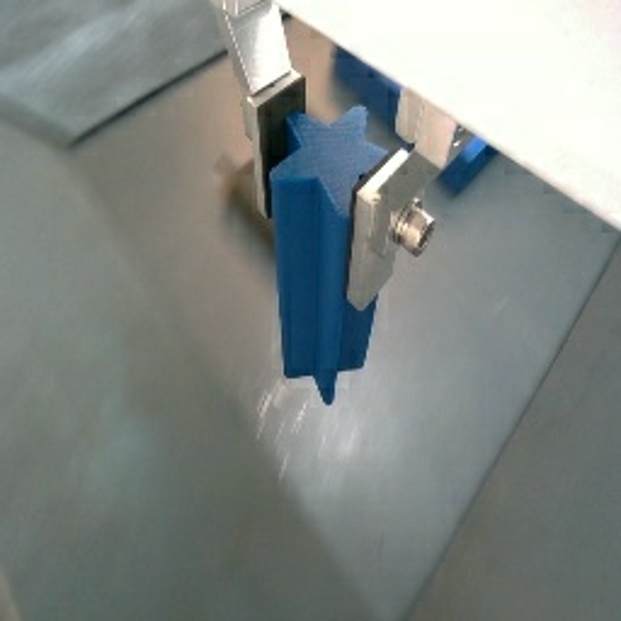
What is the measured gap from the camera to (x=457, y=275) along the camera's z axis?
0.435m

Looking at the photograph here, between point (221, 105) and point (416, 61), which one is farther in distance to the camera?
point (221, 105)

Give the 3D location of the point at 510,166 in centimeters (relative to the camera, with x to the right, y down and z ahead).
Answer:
(27.9, -14.6, 50.6)

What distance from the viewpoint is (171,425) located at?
11.43 inches

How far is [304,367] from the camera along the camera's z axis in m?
0.173

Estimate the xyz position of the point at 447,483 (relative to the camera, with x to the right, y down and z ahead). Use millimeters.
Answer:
(133, 121, 349)

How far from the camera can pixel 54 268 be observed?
32.5 centimetres

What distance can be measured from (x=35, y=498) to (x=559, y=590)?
335 millimetres

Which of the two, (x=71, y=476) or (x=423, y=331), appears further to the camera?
(x=423, y=331)

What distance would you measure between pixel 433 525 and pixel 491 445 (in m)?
0.086

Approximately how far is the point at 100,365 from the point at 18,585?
12.9 cm

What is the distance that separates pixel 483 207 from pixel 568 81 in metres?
0.464

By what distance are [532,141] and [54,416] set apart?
0.900 feet

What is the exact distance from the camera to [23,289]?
29.2 cm

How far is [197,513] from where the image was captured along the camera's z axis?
0.845ft

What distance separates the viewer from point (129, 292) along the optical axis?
360 mm

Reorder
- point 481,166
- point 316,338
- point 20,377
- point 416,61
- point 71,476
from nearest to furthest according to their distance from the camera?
point 416,61, point 316,338, point 71,476, point 20,377, point 481,166

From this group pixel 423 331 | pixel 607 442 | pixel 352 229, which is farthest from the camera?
pixel 423 331

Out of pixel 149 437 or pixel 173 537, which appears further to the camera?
pixel 149 437

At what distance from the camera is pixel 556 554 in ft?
0.900

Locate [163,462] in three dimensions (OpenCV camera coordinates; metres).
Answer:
(-0.099, 0.081, 0.266)

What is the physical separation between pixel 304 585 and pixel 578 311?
38.0 cm

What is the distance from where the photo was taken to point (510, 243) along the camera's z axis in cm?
45.8
